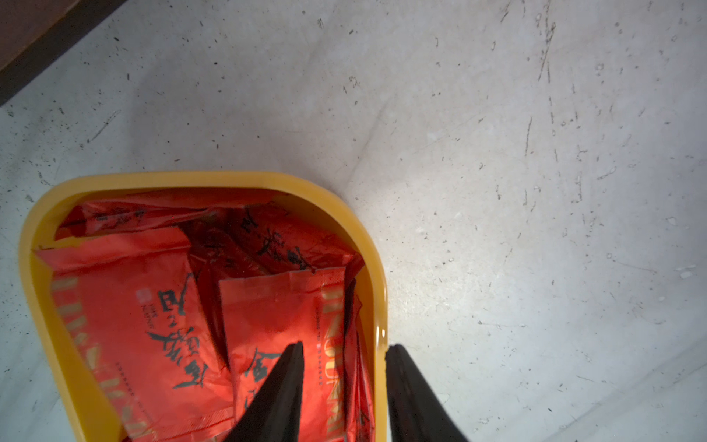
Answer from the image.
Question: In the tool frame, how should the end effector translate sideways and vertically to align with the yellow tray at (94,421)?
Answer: left by 13.8 cm, down by 6.5 cm

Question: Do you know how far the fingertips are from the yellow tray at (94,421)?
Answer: 15.3 cm

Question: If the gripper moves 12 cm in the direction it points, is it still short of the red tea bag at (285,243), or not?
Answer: no

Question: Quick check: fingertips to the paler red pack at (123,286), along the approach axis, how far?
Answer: 1.5 cm

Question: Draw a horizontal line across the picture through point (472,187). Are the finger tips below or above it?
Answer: below

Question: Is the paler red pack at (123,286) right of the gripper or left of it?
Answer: left

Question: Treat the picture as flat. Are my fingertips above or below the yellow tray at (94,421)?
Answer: above

